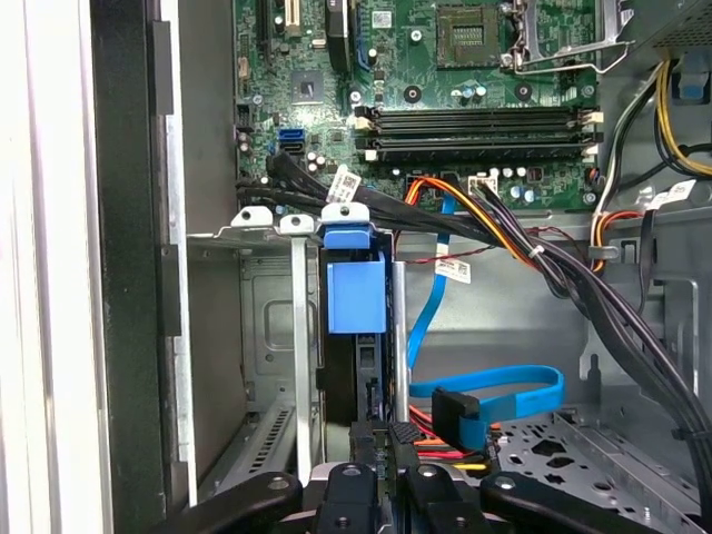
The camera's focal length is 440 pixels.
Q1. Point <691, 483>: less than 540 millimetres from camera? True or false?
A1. true

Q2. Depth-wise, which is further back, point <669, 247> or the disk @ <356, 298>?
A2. point <669, 247>

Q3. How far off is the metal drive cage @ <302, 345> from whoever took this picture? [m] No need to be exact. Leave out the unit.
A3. 0.17

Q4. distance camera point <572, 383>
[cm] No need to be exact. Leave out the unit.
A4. 32

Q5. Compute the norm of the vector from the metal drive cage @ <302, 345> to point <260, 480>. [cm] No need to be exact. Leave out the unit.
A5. 6

